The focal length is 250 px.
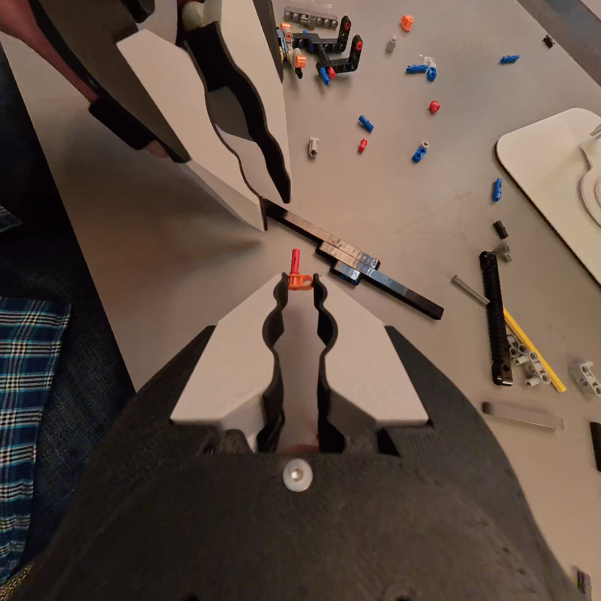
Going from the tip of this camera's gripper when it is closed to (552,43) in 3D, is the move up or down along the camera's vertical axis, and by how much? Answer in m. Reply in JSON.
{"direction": "up", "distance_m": 0.302}

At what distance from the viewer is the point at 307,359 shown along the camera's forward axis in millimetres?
164

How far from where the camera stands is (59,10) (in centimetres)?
7.7

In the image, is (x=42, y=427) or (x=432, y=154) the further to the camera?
(x=432, y=154)

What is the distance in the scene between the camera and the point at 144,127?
0.10 m

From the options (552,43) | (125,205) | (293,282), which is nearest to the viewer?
(293,282)

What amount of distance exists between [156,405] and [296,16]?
1.197 feet

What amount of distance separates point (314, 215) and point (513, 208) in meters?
0.19

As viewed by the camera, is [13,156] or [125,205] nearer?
[125,205]

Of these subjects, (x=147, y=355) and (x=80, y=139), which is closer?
(x=147, y=355)

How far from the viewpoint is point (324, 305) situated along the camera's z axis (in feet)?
0.35

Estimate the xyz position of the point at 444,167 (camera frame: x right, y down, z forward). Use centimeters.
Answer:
(13.2, -12.2, 23.1)

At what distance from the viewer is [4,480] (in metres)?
0.14

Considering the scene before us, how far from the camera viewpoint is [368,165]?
0.718 ft

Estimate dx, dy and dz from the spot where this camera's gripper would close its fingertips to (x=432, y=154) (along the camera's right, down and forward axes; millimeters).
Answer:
(121, -121, 81)

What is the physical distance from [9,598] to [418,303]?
0.20 m

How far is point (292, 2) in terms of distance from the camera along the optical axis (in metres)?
0.26

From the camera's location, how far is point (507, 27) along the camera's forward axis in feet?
1.03

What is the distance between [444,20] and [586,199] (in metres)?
0.26

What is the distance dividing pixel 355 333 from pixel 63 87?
0.29 m

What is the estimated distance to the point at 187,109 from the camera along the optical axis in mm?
109

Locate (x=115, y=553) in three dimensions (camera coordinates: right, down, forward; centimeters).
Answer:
(-2.9, 4.0, 4.0)

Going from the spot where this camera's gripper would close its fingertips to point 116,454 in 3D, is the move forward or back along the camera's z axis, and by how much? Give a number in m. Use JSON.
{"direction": "back", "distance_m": 0.097}

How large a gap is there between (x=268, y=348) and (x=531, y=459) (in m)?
0.20

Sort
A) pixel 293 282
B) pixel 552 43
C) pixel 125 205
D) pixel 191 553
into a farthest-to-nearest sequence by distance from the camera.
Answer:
pixel 552 43 > pixel 125 205 > pixel 293 282 > pixel 191 553

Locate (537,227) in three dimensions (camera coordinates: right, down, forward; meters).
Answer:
(0.213, -0.066, 0.227)

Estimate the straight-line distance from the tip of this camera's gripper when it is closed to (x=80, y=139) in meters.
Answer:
0.19
